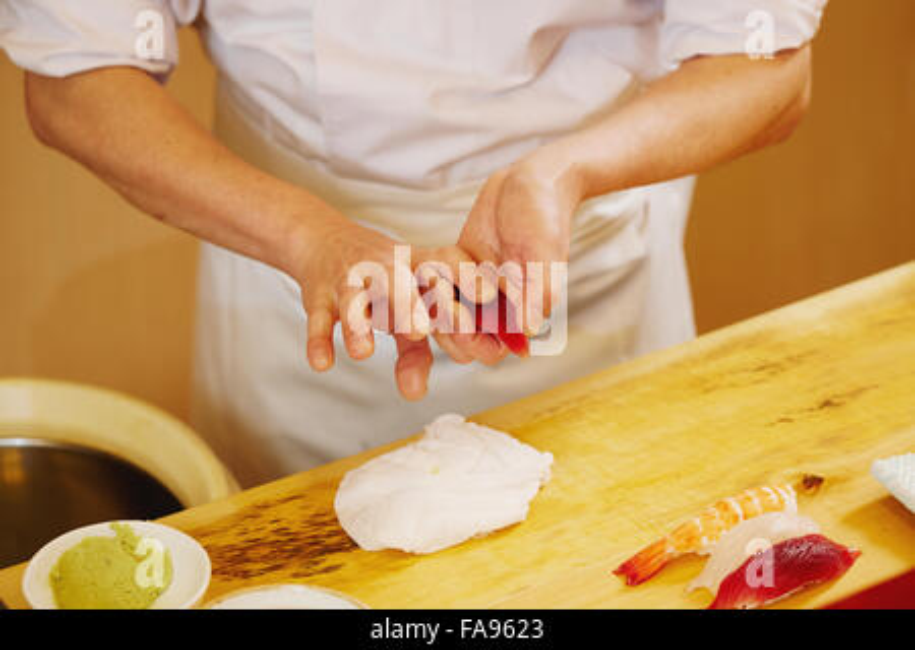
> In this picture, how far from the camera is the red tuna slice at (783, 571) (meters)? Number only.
0.913
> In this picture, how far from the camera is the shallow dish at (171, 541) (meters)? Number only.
0.939
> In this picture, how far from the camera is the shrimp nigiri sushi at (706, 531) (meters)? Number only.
0.951
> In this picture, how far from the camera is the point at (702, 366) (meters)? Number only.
1.144
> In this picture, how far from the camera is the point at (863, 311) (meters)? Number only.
1.198
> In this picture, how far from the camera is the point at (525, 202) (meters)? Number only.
1.046
